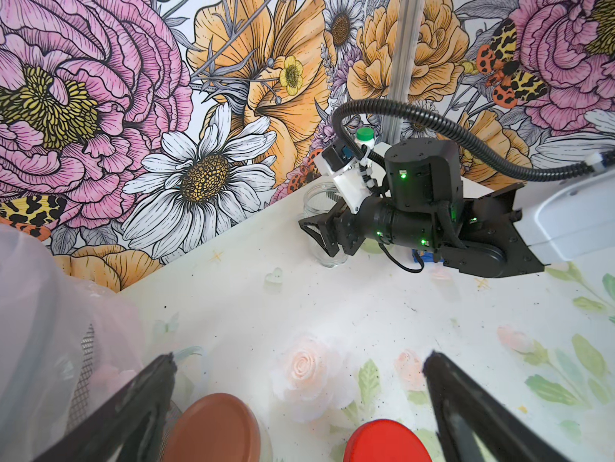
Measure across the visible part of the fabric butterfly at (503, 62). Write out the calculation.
Actual size ≈ 13.7 cm
Edge pixels: (491, 39), (524, 101)
Size in the image = √((524 - 491)² + (101 - 39)²) = 70 px
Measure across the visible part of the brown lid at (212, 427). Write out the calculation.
Actual size ≈ 7.6 cm
Edge pixels: (174, 427), (258, 427)
Size in the image = 258 - 174 = 84 px
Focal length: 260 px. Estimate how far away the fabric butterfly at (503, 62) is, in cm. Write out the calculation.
Depth = focal length · actual size / size in the image = 260 · 13.7 / 70 = 50.9 cm
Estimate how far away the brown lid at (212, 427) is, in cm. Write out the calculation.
Depth = focal length · actual size / size in the image = 260 · 7.6 / 84 = 23.5 cm
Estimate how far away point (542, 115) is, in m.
0.519
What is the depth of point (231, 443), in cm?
22.9
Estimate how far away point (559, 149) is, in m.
0.524
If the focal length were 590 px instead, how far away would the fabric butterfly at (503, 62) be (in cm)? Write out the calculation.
Depth = focal length · actual size / size in the image = 590 · 13.7 / 70 = 115.5 cm
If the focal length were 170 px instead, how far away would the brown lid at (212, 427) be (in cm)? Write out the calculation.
Depth = focal length · actual size / size in the image = 170 · 7.6 / 84 = 15.4 cm
